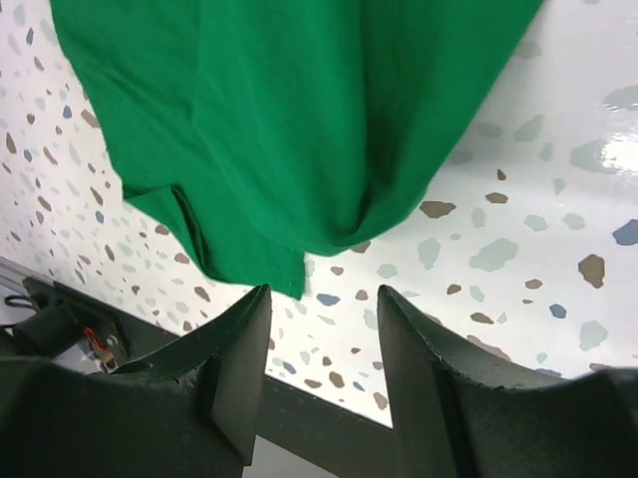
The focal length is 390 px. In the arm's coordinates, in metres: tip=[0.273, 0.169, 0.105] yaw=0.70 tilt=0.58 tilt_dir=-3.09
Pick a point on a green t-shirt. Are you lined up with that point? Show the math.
Green t-shirt: pixel (289, 129)
Spot straight below the gripper: (357, 253)
Offset right in the picture ≈ -0.036 m
Offset up in the picture ≈ 0.049 m
Picture right, in the arm's axes = (cos(yaw), sin(yaw)) = (cos(0.70), sin(0.70)) = (0.765, 0.644)
Picture up, in the arm's axes = (-sin(yaw), cos(yaw)) = (-0.644, 0.765)
Move = offset right × picture right + offset up × picture up = -0.036 × (0.765, 0.644) + 0.049 × (-0.644, 0.765) = (-0.059, 0.014) m
New position = tip + move = (0.273, 0.169) + (-0.059, 0.014) = (0.214, 0.183) m
Distance to move = √((-0.059)² + 0.014²) = 0.061 m
Lined up (within 0.02 m)? 0.061 ≥ 0.02, so no
